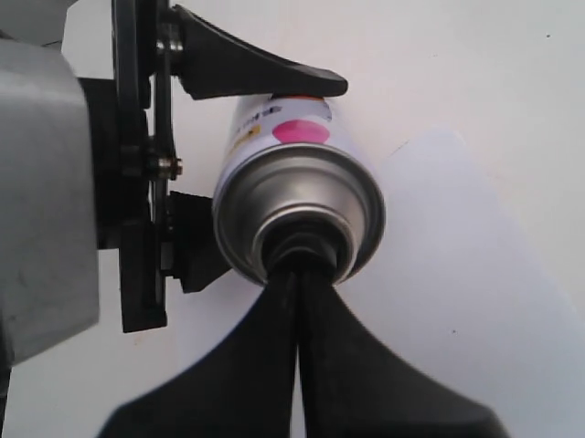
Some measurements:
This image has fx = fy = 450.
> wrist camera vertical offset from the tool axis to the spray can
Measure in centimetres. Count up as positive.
2.9
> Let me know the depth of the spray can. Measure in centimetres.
13.5
